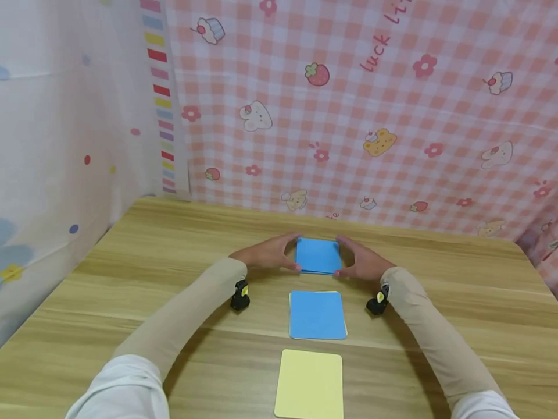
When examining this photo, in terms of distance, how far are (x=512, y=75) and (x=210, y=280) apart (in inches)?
24.86

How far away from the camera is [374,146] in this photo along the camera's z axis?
58.8 cm

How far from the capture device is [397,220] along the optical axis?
0.727 m

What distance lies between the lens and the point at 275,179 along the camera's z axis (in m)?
0.698

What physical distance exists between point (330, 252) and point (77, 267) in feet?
1.684

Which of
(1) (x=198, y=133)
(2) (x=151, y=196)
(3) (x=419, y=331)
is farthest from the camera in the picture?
(2) (x=151, y=196)

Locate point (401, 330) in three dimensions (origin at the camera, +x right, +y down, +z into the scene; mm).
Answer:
(225, 246, 513)

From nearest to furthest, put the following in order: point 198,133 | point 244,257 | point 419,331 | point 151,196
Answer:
point 419,331 → point 244,257 → point 198,133 → point 151,196

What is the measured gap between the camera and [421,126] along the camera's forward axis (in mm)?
549

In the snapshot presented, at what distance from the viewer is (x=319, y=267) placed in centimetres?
64.3

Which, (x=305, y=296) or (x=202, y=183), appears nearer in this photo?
(x=305, y=296)

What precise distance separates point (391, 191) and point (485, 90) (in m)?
0.283

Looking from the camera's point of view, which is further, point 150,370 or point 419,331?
point 419,331

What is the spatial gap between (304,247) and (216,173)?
285 mm

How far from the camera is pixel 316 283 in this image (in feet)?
1.936

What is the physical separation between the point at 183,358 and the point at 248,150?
447mm

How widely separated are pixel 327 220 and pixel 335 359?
37.5cm

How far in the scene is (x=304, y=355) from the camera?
476mm

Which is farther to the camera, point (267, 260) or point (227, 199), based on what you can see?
point (227, 199)

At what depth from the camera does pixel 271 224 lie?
0.740 meters

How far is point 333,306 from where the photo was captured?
0.548 meters

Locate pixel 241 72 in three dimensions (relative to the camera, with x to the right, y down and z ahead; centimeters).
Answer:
(-6.9, -28.3, 55.1)

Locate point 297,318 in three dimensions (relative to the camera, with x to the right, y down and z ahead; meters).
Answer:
(0.035, 0.220, 0.527)
